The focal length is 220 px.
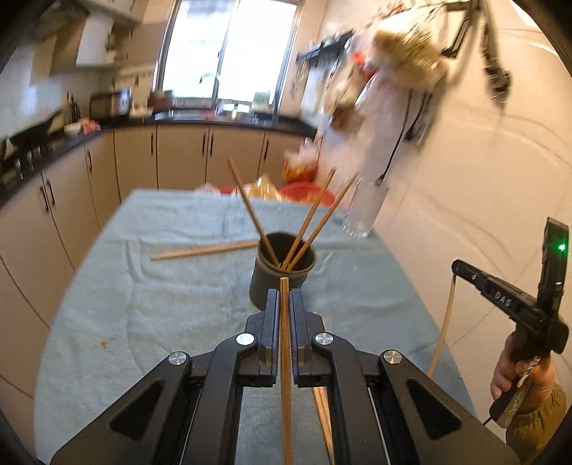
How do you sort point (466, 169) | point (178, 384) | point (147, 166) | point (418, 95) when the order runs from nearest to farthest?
point (178, 384)
point (466, 169)
point (418, 95)
point (147, 166)

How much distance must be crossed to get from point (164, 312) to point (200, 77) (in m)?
2.034

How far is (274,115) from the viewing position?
1.651 m

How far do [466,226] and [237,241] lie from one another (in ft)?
1.806

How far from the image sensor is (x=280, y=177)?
1.535 meters

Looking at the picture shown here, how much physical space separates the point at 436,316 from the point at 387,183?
0.481m

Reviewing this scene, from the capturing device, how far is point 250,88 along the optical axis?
5.270ft

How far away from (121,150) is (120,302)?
1.429 m

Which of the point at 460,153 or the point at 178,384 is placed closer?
the point at 178,384

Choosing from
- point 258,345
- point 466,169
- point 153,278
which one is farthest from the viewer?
point 466,169

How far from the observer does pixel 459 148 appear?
16.03 inches

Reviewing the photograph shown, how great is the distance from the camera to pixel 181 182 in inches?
55.24

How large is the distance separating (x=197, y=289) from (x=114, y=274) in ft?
0.524

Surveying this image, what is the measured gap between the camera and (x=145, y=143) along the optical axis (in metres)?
1.159

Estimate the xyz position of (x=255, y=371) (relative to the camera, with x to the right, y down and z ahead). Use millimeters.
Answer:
(-10, 43, 62)

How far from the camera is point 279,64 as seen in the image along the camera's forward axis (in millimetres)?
1509

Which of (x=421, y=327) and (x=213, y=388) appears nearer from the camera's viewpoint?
(x=213, y=388)

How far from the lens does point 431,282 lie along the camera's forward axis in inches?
20.11

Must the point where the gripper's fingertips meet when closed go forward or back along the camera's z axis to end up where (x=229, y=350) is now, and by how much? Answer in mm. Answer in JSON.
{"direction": "back", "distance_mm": 64}

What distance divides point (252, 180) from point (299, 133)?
1.535 feet

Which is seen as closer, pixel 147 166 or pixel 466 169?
pixel 466 169

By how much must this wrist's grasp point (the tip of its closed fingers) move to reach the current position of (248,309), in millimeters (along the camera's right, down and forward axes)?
(-56, 75, 192)

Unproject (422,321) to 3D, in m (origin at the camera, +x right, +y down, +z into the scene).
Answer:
(0.284, 0.171, 0.366)

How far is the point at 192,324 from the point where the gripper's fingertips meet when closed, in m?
0.214

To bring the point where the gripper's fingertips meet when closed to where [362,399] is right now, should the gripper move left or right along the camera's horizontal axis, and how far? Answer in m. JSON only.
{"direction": "right", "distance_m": 0.021}

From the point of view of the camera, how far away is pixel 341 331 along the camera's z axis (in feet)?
1.058

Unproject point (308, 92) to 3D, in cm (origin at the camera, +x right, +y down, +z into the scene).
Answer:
(18.1, -112.4, 141.7)
